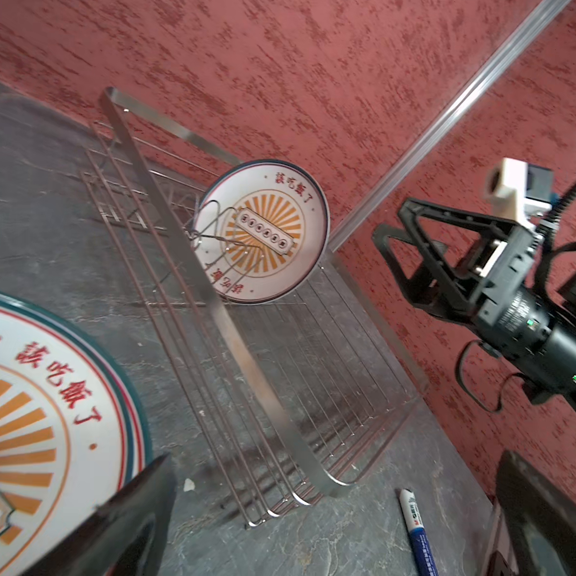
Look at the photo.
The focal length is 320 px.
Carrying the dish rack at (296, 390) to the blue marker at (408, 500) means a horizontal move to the right in the frame.
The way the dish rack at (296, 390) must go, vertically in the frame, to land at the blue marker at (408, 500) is down.
